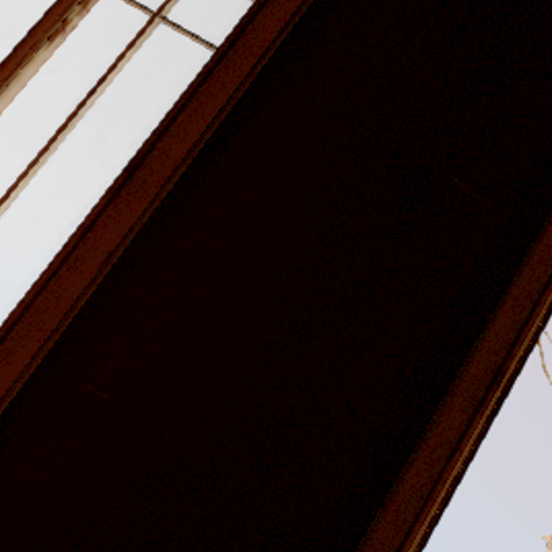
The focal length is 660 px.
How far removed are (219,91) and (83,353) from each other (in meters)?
0.81

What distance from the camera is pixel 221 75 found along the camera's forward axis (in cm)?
198

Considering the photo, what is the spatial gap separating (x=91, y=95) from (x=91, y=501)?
121cm

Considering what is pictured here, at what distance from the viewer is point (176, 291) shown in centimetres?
178

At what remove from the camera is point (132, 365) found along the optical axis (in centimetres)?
170

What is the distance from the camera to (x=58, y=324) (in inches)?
67.3

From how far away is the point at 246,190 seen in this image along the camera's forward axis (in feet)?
6.20

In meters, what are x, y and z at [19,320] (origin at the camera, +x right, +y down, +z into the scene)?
(-0.62, 0.13, 1.70)

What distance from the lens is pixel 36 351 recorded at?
1.67 meters

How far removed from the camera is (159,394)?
167 cm

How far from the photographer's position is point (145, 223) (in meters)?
1.86

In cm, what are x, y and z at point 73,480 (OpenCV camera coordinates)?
(-49, 50, 159)

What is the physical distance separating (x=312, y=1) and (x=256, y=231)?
764 mm

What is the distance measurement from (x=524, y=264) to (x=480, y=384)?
1.16ft

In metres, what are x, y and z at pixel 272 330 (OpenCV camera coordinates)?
(0.00, 0.15, 1.72)

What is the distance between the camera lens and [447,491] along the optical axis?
4.96 ft
